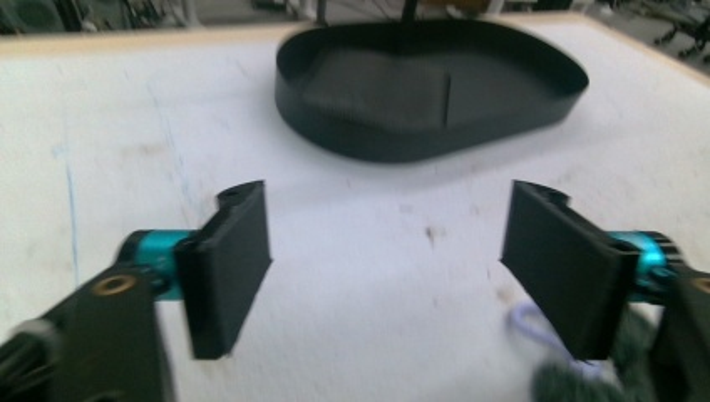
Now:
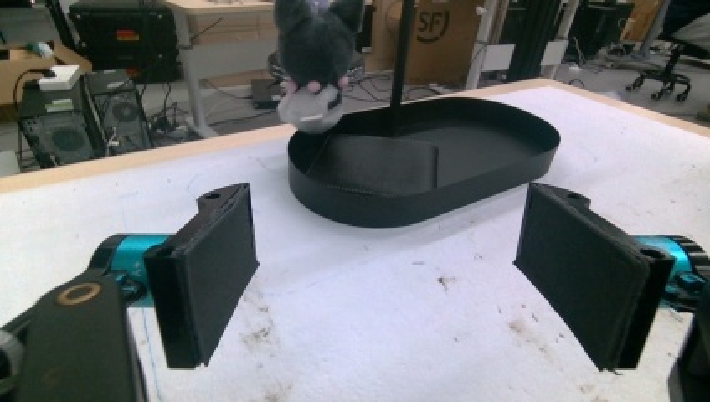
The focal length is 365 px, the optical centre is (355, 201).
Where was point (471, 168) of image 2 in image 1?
[482, 106]
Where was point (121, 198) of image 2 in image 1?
[65, 90]
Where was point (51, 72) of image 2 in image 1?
out of view
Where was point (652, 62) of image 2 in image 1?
[690, 15]
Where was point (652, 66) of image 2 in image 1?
[689, 19]
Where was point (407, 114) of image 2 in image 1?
[419, 33]
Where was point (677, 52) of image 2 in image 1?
out of view
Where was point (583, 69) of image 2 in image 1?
[615, 13]
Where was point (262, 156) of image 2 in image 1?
[242, 59]
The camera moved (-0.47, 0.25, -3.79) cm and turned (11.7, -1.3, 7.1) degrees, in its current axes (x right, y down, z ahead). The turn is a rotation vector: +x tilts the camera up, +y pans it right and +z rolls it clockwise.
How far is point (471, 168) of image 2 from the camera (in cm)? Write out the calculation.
Match in image 1: (482, 106)
Lens distortion: small
With the camera's turn undone = (482, 106) rotated by (-11.7, 1.3, -7.1) degrees = (479, 167)
Shift in x = 479 - 471 = 8 px, too small to triangulate
Depth ≈ 36.8 cm
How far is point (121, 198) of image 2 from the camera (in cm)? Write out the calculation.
Match in image 1: (65, 90)
Lens distortion: small
With the camera's turn undone = (65, 90) rotated by (-11.7, 1.3, -7.1) degrees = (80, 203)
Shift in x = 80 - 121 = -41 px
Pixels from centre = 80 - 355 = -275 px
Depth = (focal length · move right - pixels from centre · move ahead) / shift = (365 · (-0.47) - (-275) · (-3.79)) / (-41) = (-171.55 - 1042.25) / (-41) = -1213.8 / (-41) = 29.6 cm
